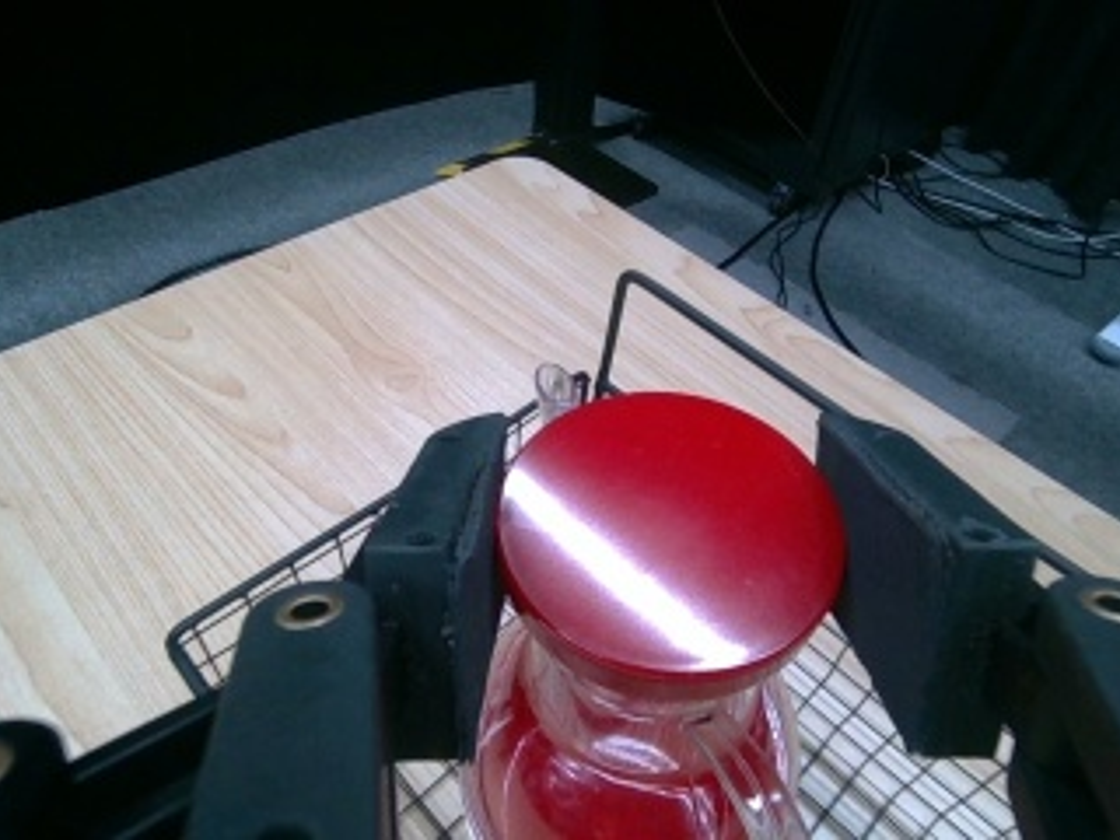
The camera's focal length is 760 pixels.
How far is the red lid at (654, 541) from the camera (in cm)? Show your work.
True size ≈ 3.5 cm
Endpoints: (503, 523), (840, 563)
Size in pixels = sqrt((840 - 503)^2 + (563 - 523)^2) = 339 px
Distance from the camera = focal length * true size / size in pixels = 760 * 3.5 / 339 = 7.8 cm
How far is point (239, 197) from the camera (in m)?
1.391
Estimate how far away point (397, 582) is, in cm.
6.7
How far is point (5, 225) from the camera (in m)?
1.273
